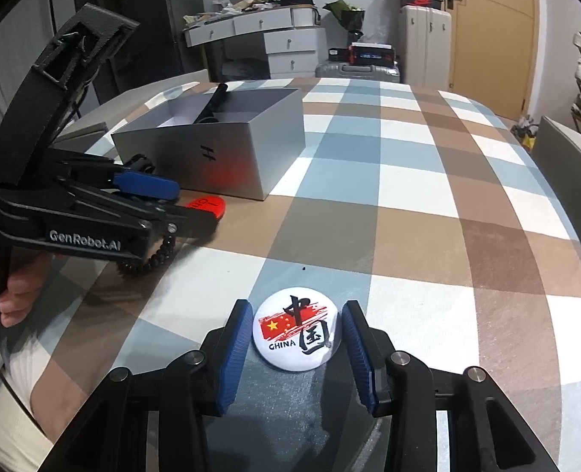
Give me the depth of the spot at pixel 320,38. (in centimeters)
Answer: The camera is separated from the spot at pixel 320,38 by 138.1 cm.
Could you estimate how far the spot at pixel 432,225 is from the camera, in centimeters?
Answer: Along the camera's viewing axis, the spot at pixel 432,225 is 16.4 cm out.
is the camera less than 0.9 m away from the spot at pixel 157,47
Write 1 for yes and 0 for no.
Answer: 0
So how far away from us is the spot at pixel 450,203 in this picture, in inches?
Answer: In camera coordinates, the spot at pixel 450,203 has a depth of 7.0 in.
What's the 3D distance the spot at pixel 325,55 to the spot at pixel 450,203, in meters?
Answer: The distance from the spot at pixel 325,55 to the spot at pixel 450,203 is 1.792 m.
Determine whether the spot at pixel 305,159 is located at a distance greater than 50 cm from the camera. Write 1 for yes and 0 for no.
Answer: 0
